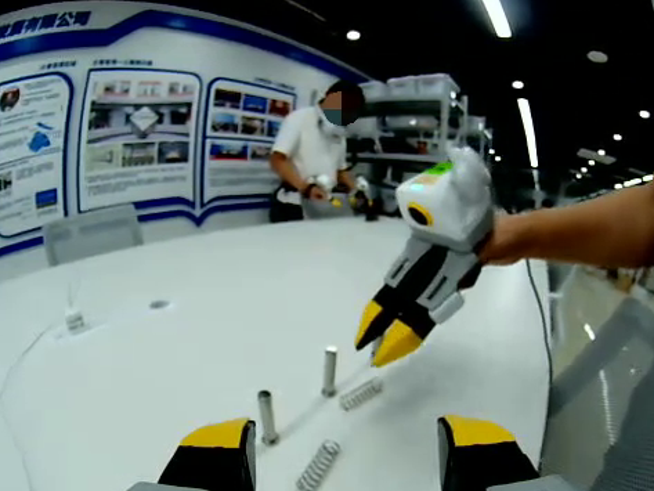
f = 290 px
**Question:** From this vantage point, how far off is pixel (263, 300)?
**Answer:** 0.523m

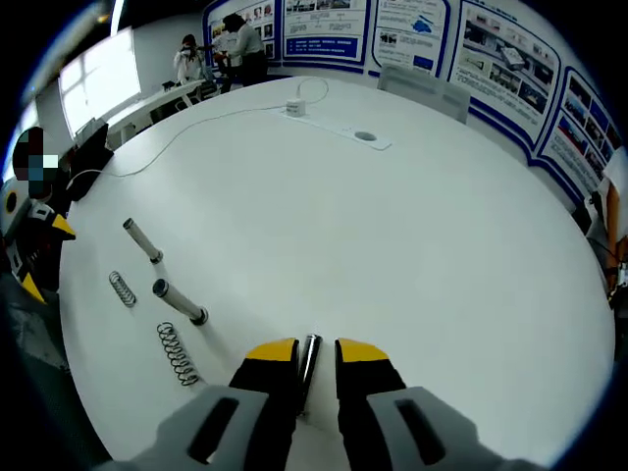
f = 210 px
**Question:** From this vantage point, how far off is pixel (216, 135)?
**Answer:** 0.336m

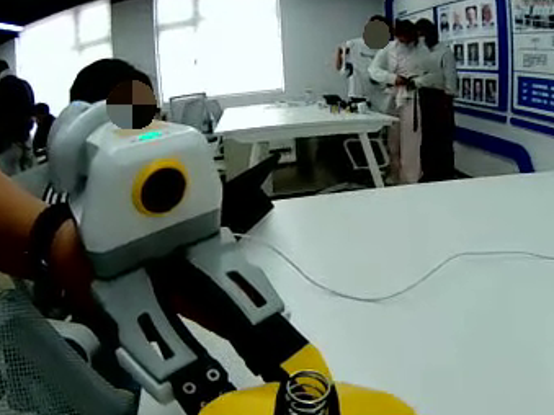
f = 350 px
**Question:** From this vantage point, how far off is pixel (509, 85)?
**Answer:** 2.275m

